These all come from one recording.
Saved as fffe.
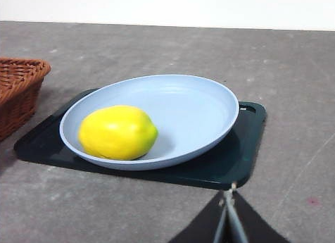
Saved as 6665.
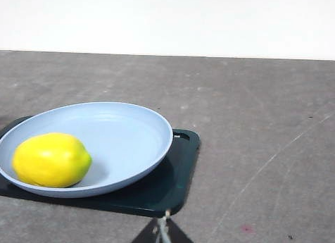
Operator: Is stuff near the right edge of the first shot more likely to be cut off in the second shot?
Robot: No.
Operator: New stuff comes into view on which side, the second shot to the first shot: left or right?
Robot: Left.
